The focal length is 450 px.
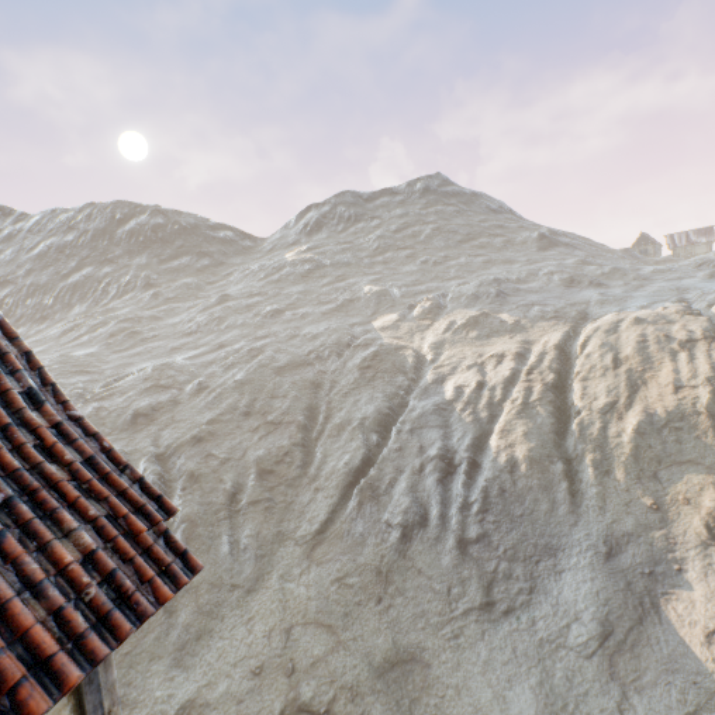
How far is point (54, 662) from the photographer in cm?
241

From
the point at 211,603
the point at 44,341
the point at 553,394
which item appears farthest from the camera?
the point at 44,341

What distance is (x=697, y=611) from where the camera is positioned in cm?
1638

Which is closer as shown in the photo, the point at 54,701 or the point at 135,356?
the point at 54,701

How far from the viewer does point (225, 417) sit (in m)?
33.9

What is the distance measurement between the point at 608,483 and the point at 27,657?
975 inches

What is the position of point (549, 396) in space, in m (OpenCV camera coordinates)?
(12.27, 2.51, 29.05)

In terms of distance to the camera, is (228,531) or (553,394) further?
(553,394)

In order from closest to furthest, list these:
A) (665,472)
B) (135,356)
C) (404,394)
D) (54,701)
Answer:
(54,701) < (665,472) < (404,394) < (135,356)

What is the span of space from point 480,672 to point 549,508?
27.7 ft

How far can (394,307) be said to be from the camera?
180 feet

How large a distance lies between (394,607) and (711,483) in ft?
50.1

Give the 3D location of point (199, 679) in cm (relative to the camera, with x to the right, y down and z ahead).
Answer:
(-613, 1243, 1703)

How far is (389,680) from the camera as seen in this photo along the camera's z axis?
16.3 m

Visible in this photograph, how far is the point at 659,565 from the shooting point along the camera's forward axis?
1830 cm

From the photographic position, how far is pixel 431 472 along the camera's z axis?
2496 centimetres

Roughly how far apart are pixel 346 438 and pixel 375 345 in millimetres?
14334

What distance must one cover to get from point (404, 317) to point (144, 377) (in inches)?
1081

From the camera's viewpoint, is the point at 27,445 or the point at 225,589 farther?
the point at 225,589

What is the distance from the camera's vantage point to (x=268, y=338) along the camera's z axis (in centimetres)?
4933

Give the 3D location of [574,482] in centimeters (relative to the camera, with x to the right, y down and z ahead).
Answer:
(1110, 639, 2313)

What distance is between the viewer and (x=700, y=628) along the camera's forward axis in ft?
52.0

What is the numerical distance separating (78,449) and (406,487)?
868 inches
